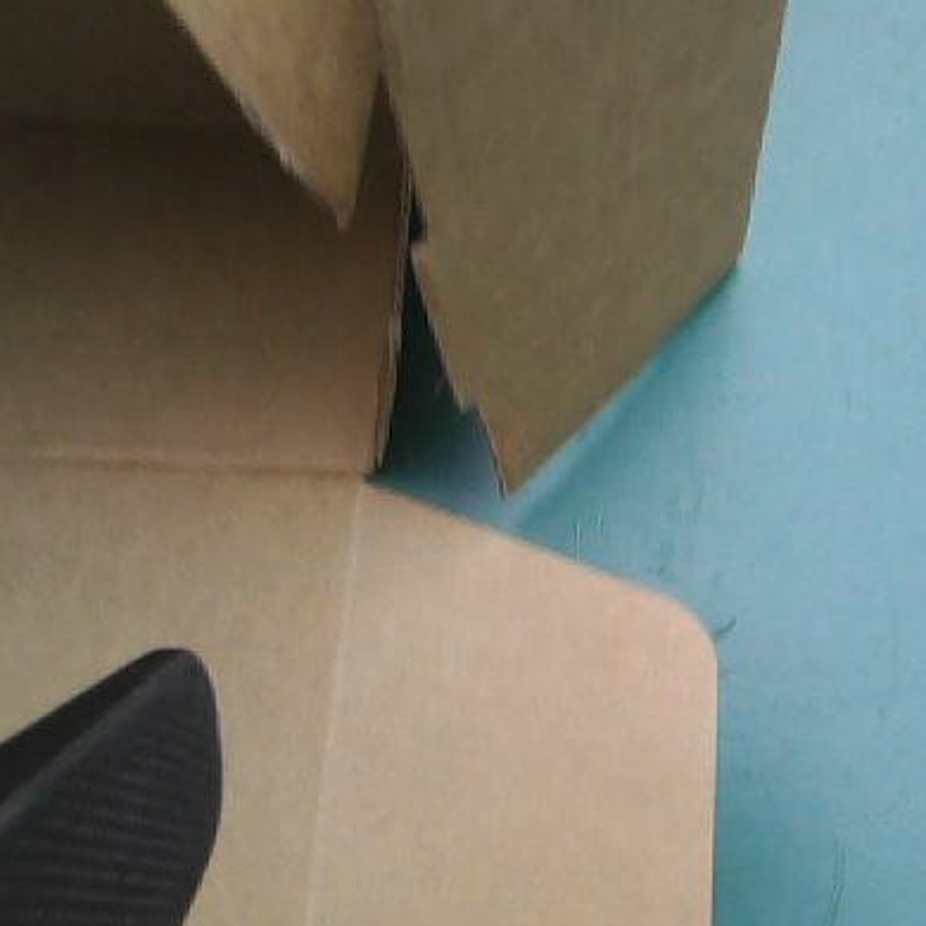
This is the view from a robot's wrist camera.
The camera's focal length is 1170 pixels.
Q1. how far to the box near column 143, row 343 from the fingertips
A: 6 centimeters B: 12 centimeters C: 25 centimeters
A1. C

